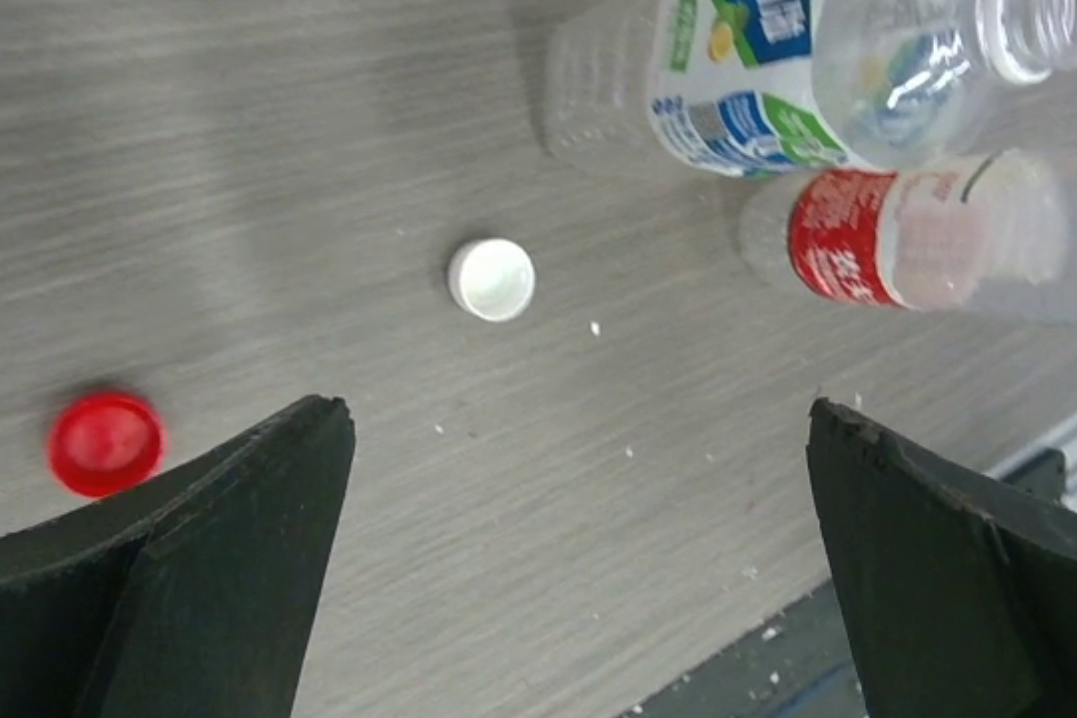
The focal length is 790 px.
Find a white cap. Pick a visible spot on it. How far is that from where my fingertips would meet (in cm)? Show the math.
Where the fingertips would meet: pixel (578, 415), depth ≈ 14.9 cm
White cap: pixel (489, 270), depth ≈ 29.9 cm
Ahead = object depth - fingertip depth = 29.9 - 14.9 = 15.0 cm
Right of the fingertips ≈ -3.7 cm
Down from the fingertips ≈ -3.7 cm
Distance = √(ahead² + right² + down²) = √(15.0² + (-3.7)² + (-3.7)²) = 15.9 cm
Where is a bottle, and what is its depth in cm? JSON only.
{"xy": [862, 46], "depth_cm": 18.8}
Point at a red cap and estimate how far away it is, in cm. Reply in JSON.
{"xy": [104, 449], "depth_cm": 24.2}
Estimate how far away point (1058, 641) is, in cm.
7.0
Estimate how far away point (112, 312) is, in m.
0.244
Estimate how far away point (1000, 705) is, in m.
0.080
